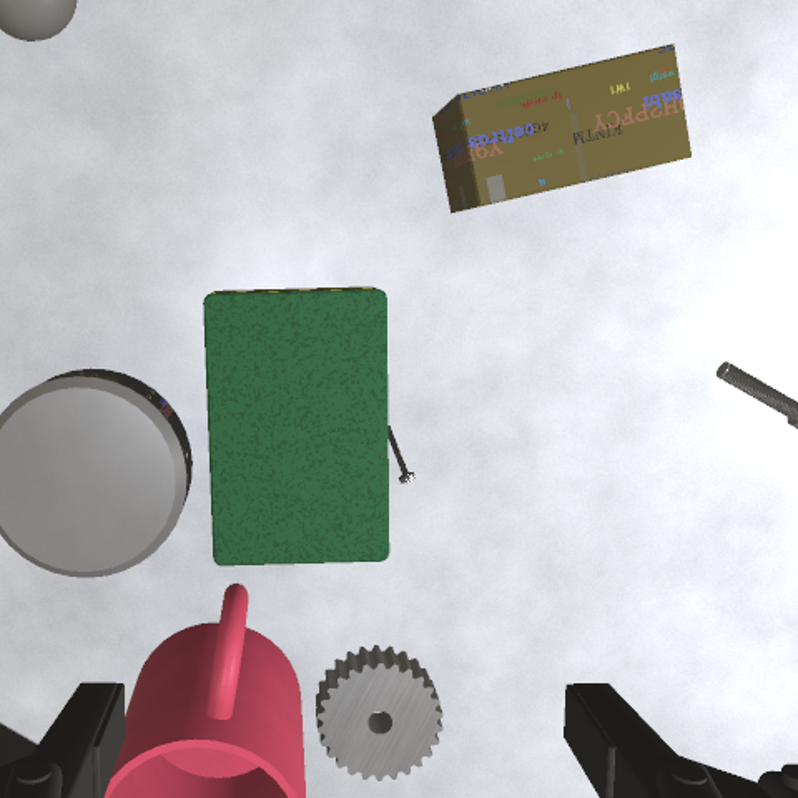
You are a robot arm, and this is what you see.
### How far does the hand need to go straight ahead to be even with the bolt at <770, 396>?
I'd say 0.248 meters.

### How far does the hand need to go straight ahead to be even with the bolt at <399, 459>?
I'd say 0.252 meters.

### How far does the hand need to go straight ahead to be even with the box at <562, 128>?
I'd say 0.197 meters.

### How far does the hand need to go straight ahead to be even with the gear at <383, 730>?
I'd say 0.242 meters.

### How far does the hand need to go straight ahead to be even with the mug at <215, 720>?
I'd say 0.166 meters.

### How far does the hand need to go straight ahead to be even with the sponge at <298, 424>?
I'd say 0.222 meters.

